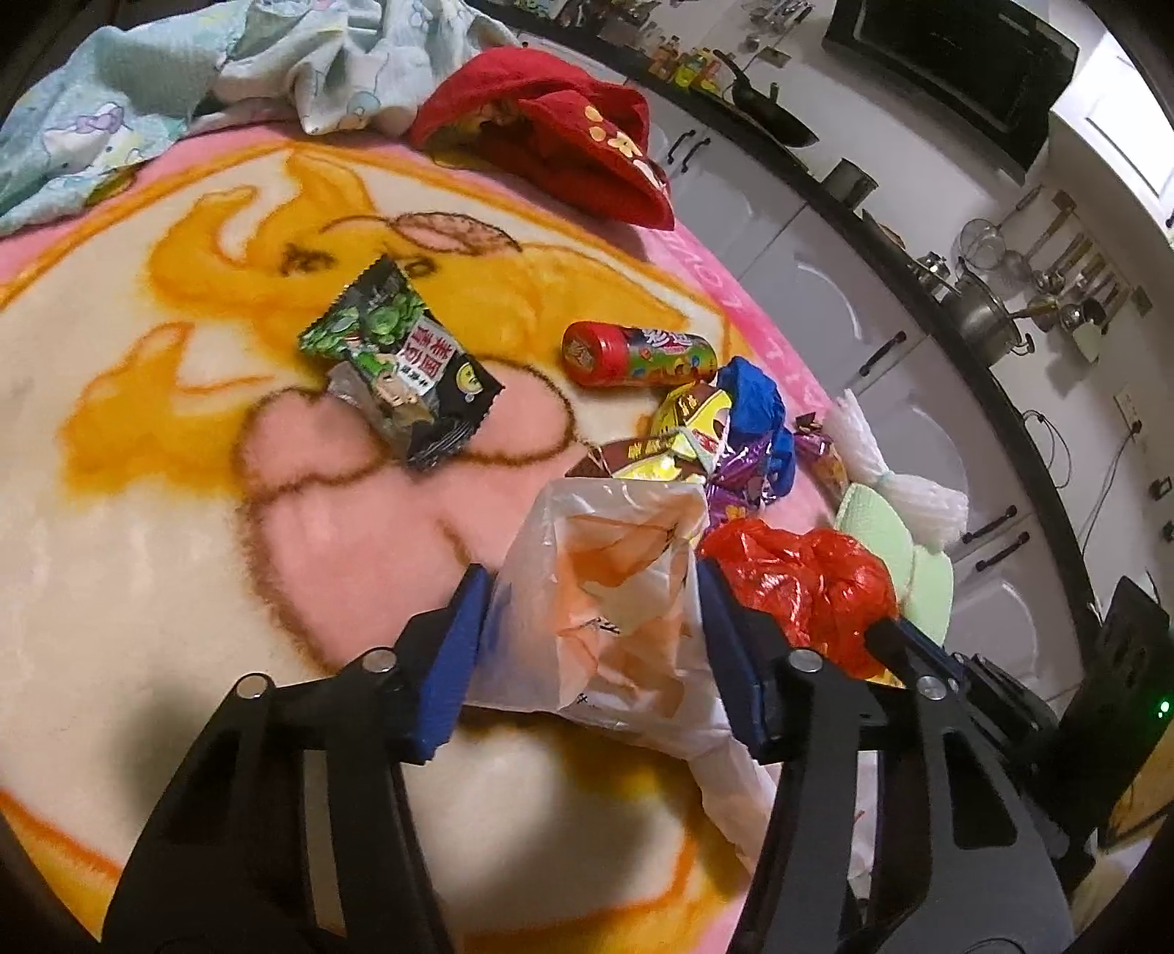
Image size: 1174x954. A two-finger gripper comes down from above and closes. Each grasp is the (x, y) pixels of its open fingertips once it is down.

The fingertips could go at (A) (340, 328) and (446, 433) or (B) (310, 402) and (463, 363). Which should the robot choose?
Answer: B

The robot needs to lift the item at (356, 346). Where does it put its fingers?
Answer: [[295, 325], [502, 420]]

